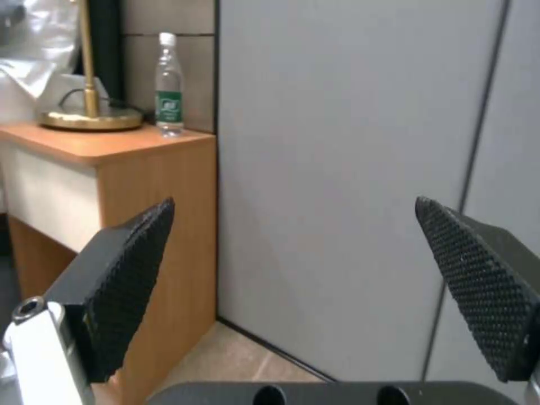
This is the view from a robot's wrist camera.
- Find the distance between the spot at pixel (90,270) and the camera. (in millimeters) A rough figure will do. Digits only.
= 79
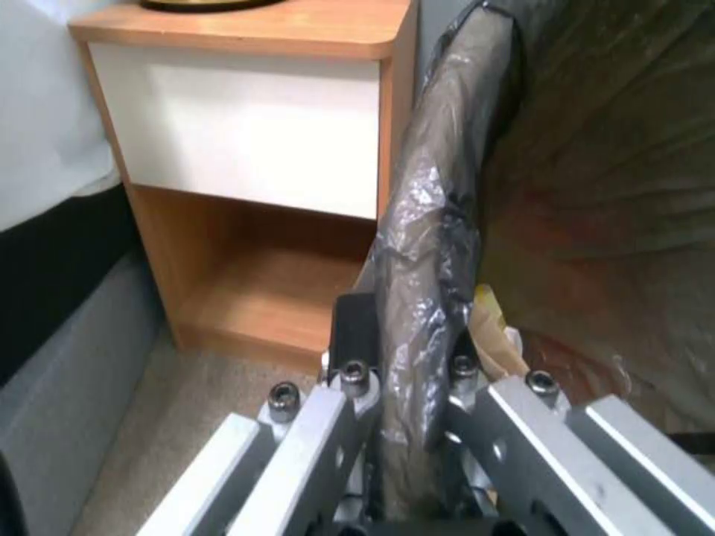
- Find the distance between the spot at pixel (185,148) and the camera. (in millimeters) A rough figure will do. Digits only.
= 465
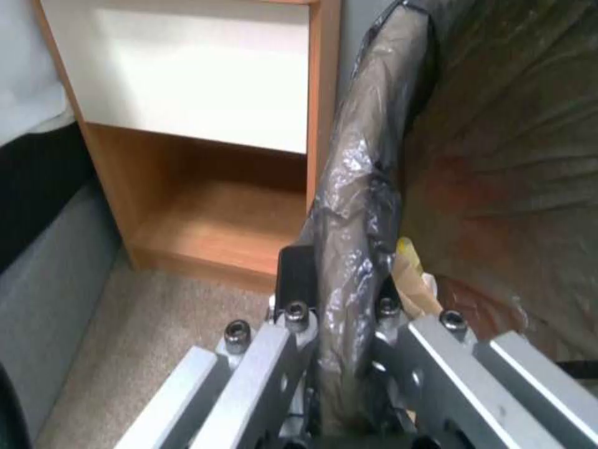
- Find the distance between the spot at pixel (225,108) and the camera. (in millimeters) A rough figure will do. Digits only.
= 409
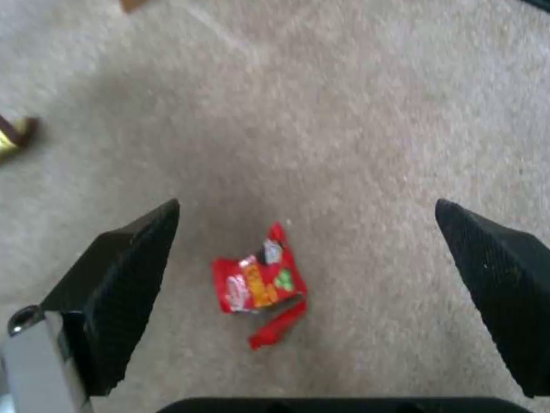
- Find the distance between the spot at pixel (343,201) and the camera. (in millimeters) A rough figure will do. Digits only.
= 274
